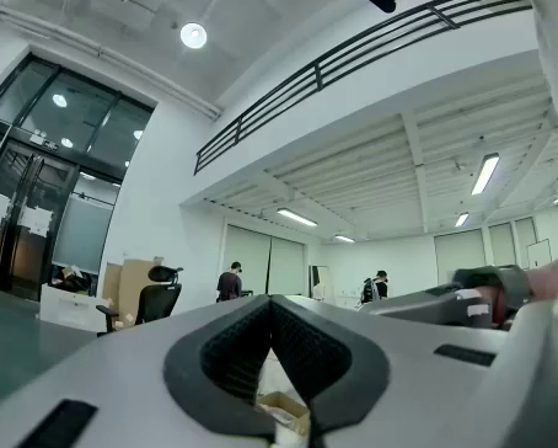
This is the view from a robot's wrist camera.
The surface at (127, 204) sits 9ft from the camera.
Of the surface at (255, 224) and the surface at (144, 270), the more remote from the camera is the surface at (255, 224).
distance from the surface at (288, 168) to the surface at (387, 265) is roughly 17ft
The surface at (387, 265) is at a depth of 19ft.
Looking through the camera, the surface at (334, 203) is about 12ft away.
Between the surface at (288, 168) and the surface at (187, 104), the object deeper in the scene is the surface at (187, 104).
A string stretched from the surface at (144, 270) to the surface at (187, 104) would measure 12ft.
